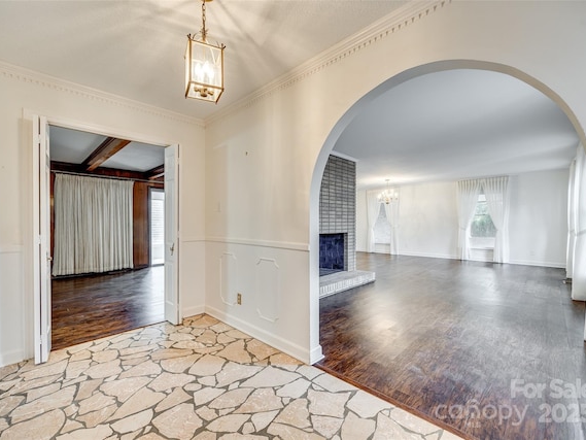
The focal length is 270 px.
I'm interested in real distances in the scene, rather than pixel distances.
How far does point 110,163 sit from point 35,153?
4427 millimetres

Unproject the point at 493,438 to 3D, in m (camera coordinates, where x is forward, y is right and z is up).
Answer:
(1.65, 1.18, -1.29)

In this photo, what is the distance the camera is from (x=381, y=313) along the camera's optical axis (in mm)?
3796

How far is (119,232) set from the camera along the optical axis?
6926 mm

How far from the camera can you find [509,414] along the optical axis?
6.11ft

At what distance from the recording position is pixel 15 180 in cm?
247

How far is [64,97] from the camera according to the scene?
272 centimetres

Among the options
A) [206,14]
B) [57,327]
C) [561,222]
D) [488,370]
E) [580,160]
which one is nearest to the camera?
[206,14]

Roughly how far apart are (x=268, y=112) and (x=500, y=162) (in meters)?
6.22

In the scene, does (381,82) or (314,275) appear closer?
(381,82)

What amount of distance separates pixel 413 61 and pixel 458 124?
103 inches

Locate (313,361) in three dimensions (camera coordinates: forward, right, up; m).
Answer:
(2.46, 0.18, -1.26)

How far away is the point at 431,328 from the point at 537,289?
135 inches

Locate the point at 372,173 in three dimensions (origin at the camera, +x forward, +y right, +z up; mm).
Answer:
(7782, 2216, 1305)

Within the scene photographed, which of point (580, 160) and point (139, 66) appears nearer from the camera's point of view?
point (139, 66)

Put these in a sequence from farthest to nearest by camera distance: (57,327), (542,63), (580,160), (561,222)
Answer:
1. (561,222)
2. (580,160)
3. (57,327)
4. (542,63)

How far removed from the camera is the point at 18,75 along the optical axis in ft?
8.12

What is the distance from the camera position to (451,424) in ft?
5.73

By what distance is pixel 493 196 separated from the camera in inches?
327

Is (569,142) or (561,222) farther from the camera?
(561,222)

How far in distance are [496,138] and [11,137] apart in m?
6.37

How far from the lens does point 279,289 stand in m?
2.74

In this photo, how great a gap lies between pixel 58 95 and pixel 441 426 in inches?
166
